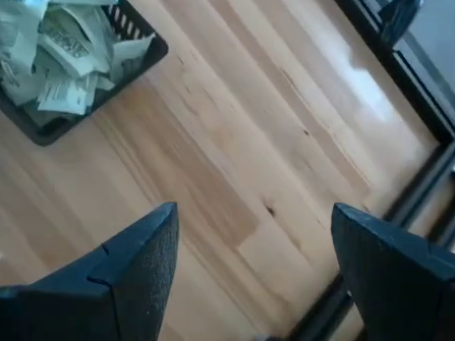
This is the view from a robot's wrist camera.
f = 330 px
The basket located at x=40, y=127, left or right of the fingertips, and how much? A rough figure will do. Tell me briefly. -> For the basket located at x=40, y=127: 0.13 m to the left.
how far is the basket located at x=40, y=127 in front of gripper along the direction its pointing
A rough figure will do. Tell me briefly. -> The basket located at x=40, y=127 is 0.11 m ahead.
